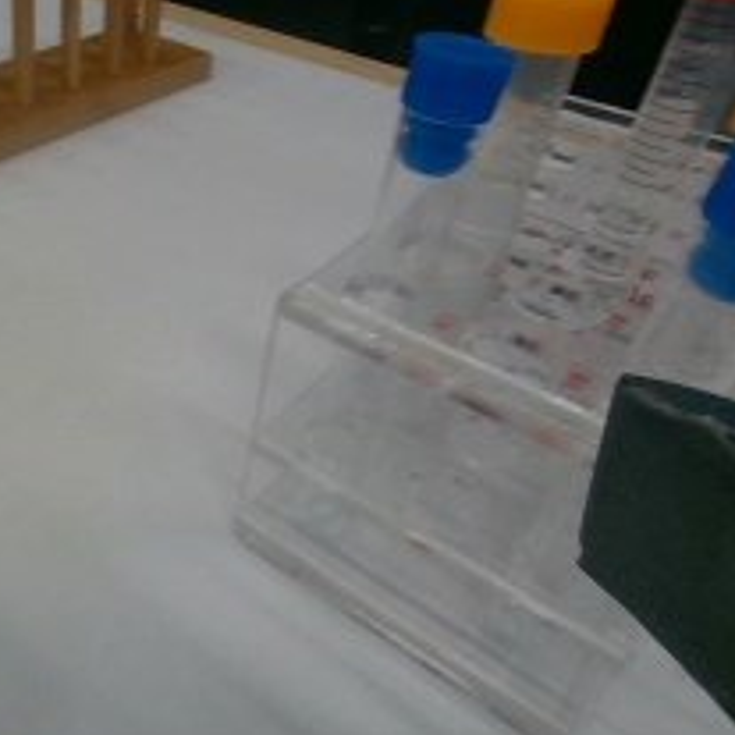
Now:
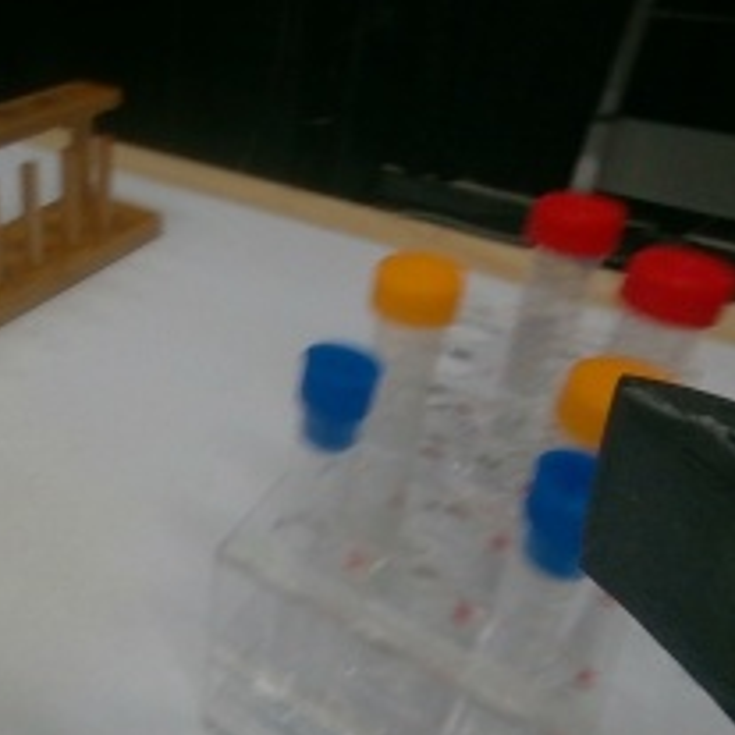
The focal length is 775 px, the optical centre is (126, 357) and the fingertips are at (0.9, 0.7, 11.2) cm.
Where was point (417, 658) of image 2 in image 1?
[520, 419]
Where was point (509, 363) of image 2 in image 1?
[631, 153]
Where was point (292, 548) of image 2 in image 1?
[370, 307]
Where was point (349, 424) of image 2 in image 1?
[465, 133]
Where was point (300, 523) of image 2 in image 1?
[380, 288]
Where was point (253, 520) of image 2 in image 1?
[325, 276]
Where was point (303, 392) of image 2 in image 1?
[405, 99]
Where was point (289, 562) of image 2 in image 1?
[366, 319]
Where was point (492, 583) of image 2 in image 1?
[609, 359]
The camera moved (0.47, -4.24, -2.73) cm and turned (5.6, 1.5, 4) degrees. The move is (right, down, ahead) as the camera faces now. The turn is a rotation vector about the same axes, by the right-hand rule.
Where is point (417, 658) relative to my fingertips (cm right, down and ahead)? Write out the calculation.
Match in image 1: (520, 419)
Lens distortion: small
Corrected for the turn = (520, 419) rotated by (-5.6, -1.5, -4) degrees = (505, 468)
Parallax in y = 468 - 658 = -190 px
Pixels from centre = 468 - 357 = 111 px
Depth = (focal length * move down - pixels from centre * move ahead) / parallax = (775 * (-4.24) - 111 * (-2.73)) / (-190) = (-3286 - (-303.03)) / (-190) = -2982.97 / (-190) = 15.7 cm
Right of the camera = (x - centre x) * depth / focal length = (417 - 126) * 15.7 / 775 = 5.9 cm
Down from the camera = (y - centre y) * depth / focal length = (658 - 357) * 15.7 / 775 = 6.1 cm
Offset = (right, down, depth) - fingertips = (5.9, 6.1, 15.7) - (0.9, 0.7, 11.2) = (5.0, 5.4, 4.5) cm
Would closing now pinch that exact spot? no
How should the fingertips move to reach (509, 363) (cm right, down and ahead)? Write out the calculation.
Match in image 1: (631, 153)
Lens distortion: small
Corrected for the turn = (631, 153) rotated by (-5.6, -1.5, -4) degrees = (580, 202)
Parallax in y = 202 - 363 = -161 px
Pixels from centre = 202 - 357 = -155 px
Depth = (focal length * move down - pixels from centre * move ahead) / parallax = (775 * (-4.24) - (-155) * (-2.73)) / (-161) = (-3286 - 423.15) / (-161) = -3709.15 / (-161) = 23.0 cm
Right of the camera = (x - centre x) * depth / focal length = (509 - 126) * 23.0 / 775 = 11.4 cm
Down from the camera = (y - centre y) * depth / focal length = (363 - 357) * 23.0 / 775 = 0.2 cm
Offset = (right, down, depth) - fingertips = (11.4, 0.2, 23.0) - (0.9, 0.7, 11.2) = (10.5, -0.5, 11.8) cm
Would closing now pinch that exact spot? no
